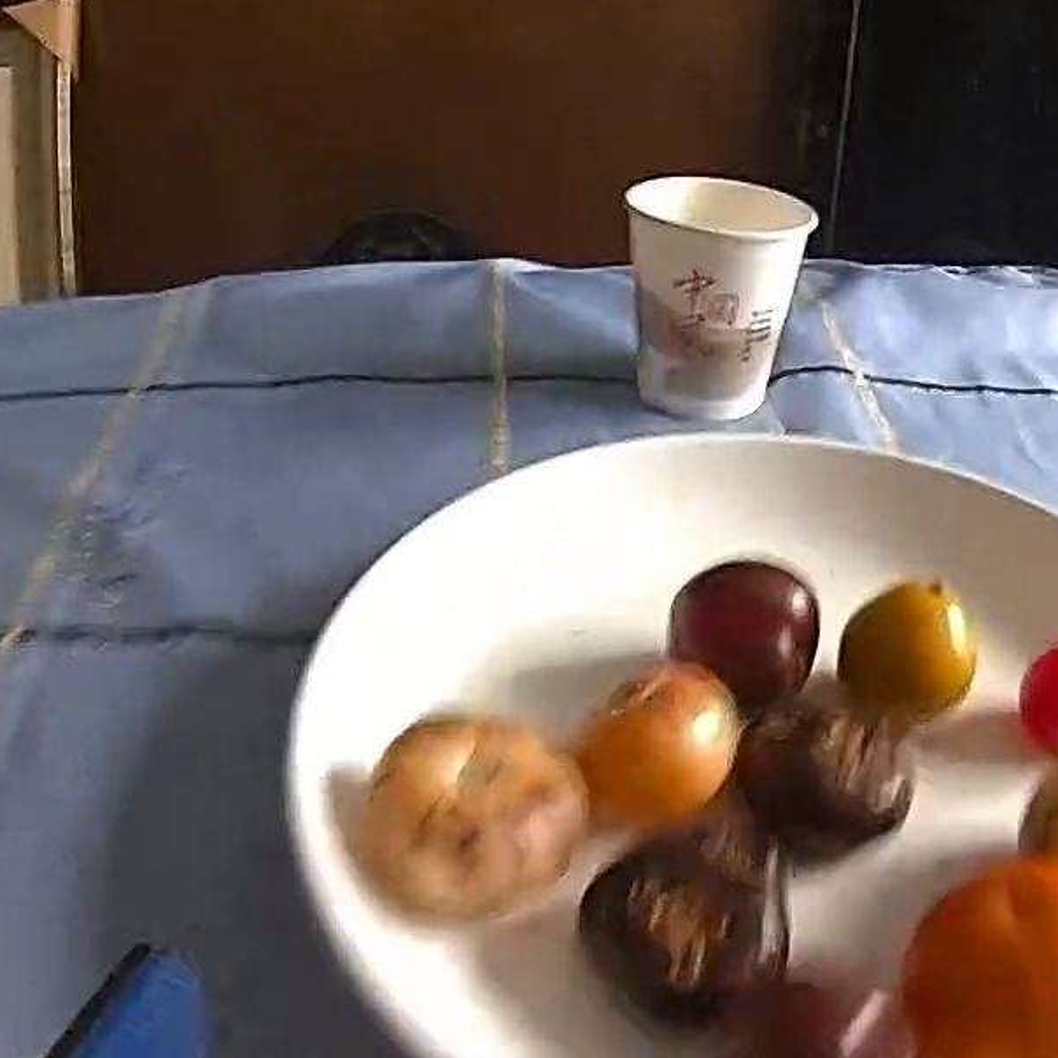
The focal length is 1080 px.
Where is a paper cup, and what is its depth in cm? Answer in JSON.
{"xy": [717, 251], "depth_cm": 37.1}
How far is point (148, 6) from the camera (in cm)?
92.8
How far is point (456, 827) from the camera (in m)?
0.21
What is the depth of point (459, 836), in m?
0.21
